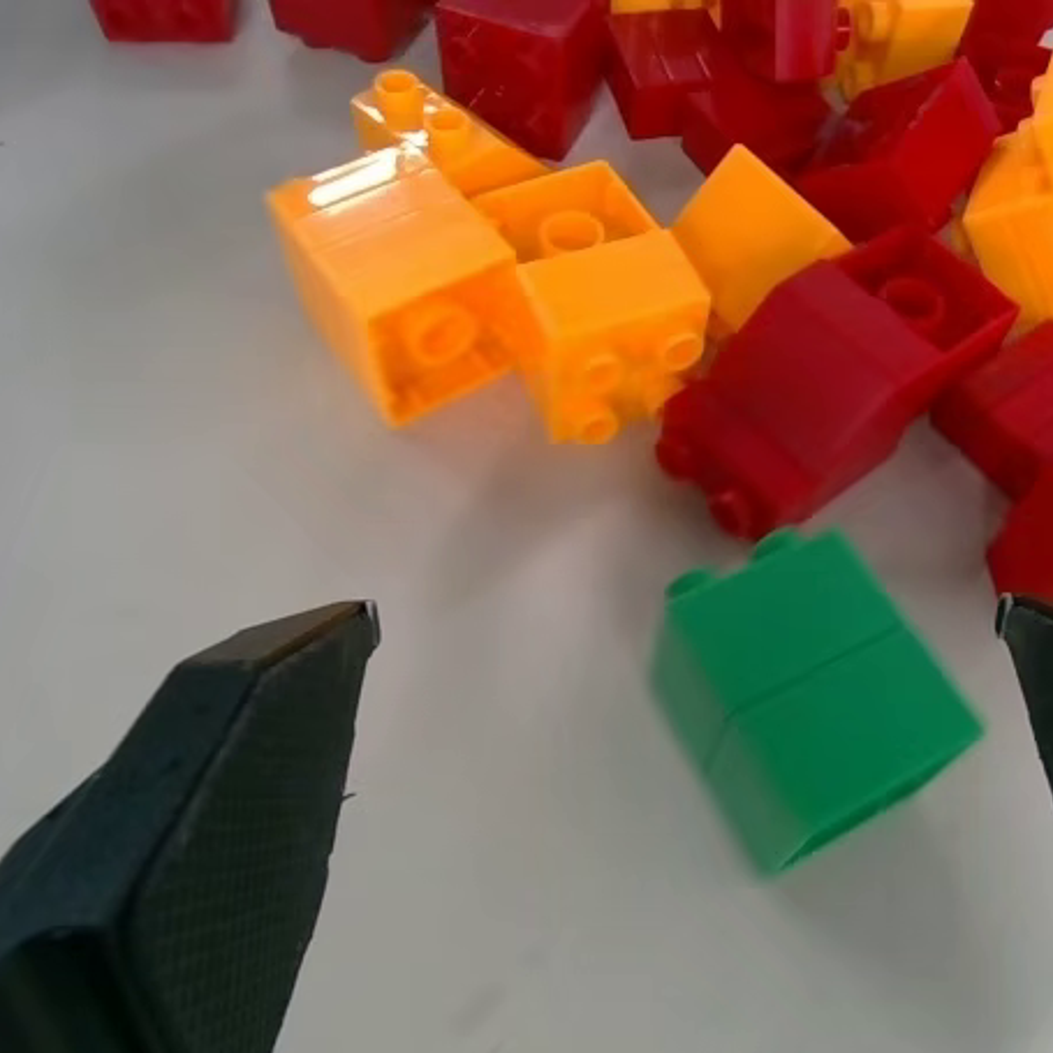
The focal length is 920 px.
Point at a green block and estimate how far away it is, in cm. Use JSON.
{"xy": [744, 635], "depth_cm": 13.1}
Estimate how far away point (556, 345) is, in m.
0.153
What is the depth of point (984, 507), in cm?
17.7
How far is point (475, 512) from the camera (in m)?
0.168
